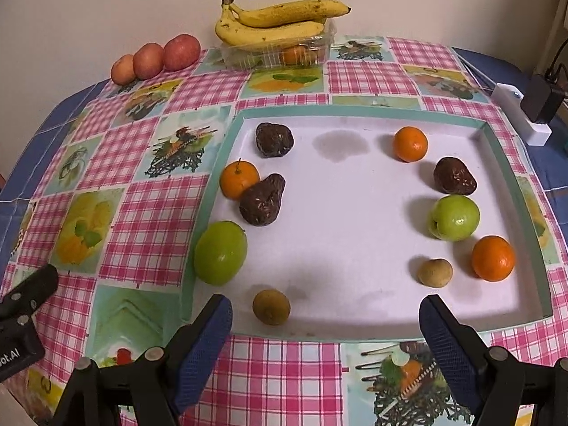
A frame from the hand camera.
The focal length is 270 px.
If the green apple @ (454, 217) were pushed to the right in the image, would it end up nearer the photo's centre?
No.

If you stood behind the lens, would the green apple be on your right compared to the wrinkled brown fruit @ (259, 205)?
Yes.

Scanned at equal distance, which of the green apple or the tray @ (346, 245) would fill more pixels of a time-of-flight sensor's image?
The tray.

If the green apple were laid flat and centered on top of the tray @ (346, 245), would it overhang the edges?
No.

